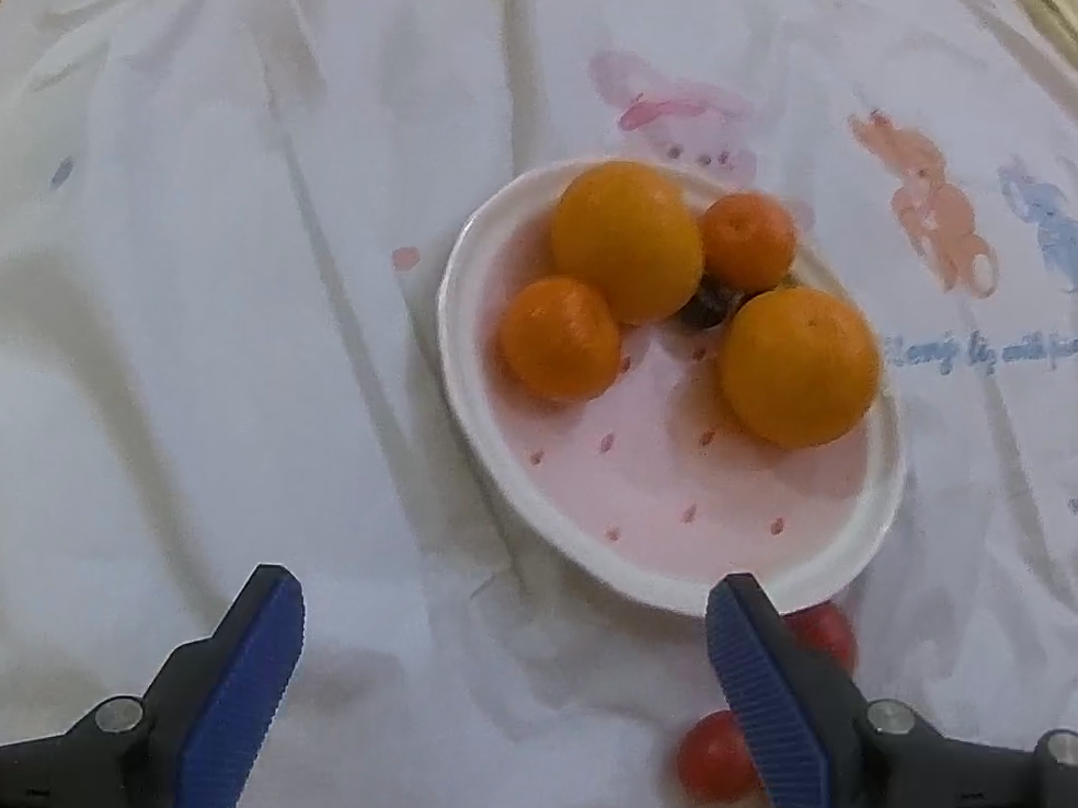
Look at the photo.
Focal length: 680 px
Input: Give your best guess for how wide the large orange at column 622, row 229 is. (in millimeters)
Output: about 60 mm
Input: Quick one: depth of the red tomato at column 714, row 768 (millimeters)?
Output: about 180 mm
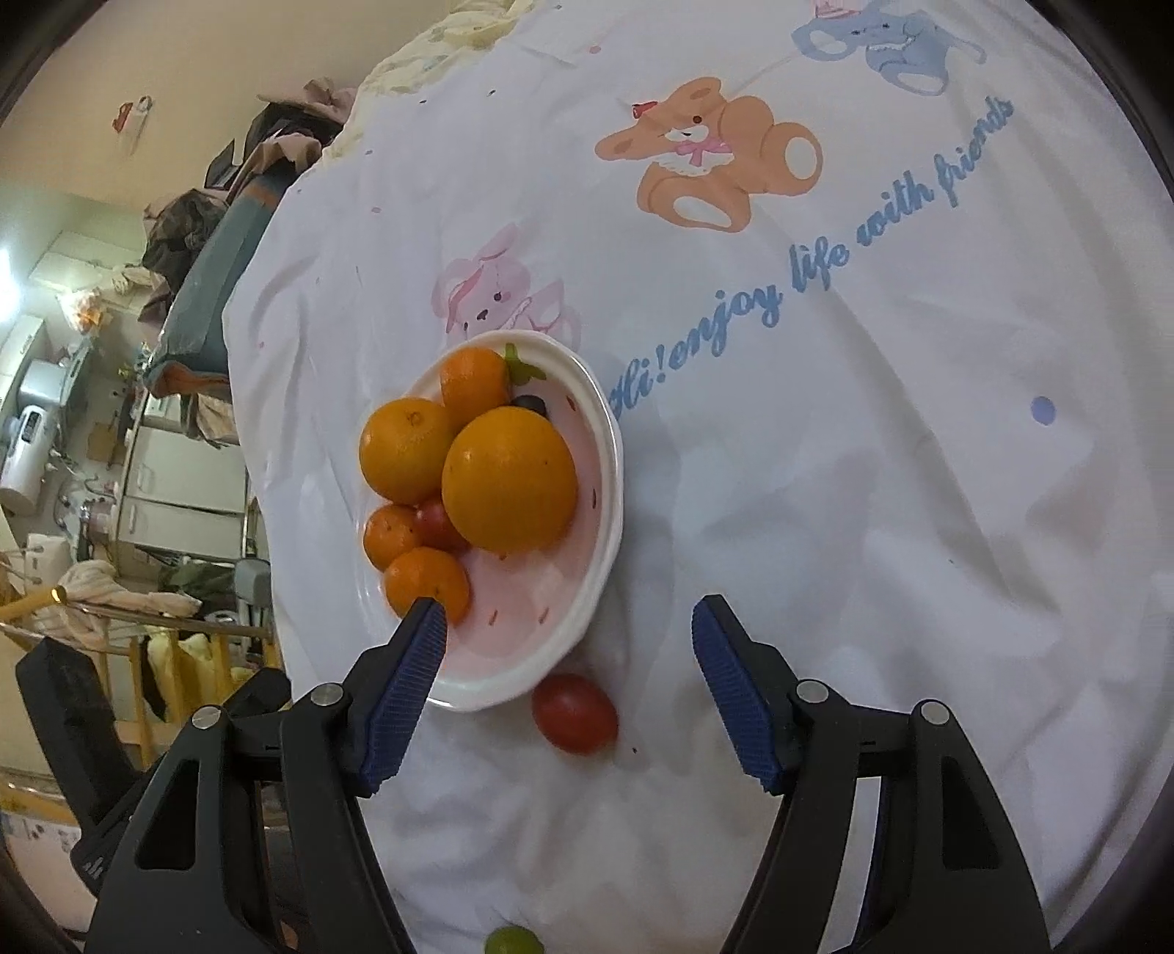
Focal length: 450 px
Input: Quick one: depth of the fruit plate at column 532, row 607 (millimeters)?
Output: about 207 mm
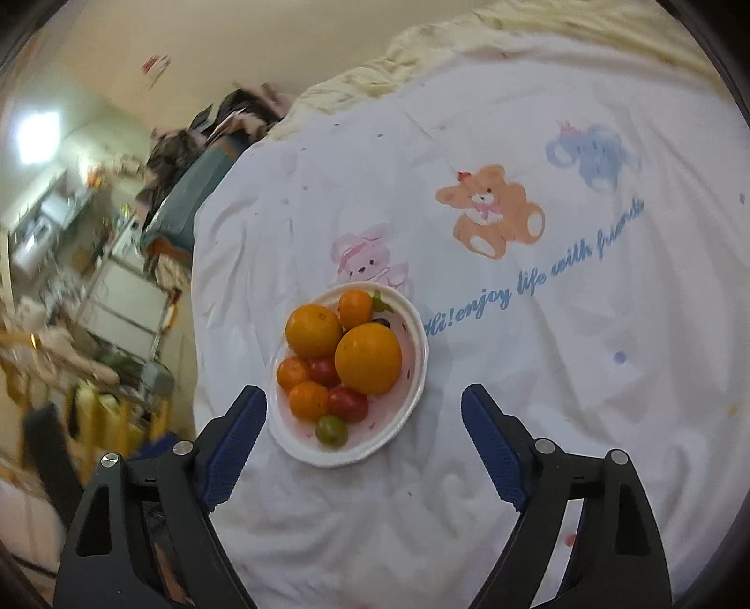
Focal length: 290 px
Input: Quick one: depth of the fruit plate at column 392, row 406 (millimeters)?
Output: about 247 mm
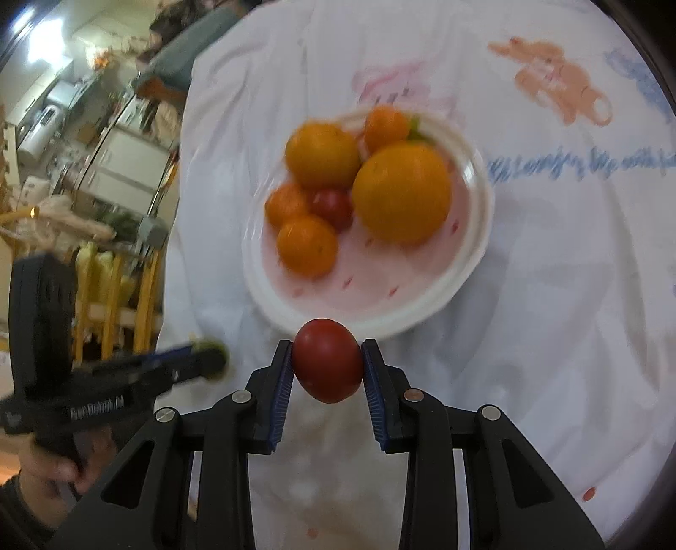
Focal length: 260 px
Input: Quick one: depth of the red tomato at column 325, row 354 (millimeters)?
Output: about 103 mm
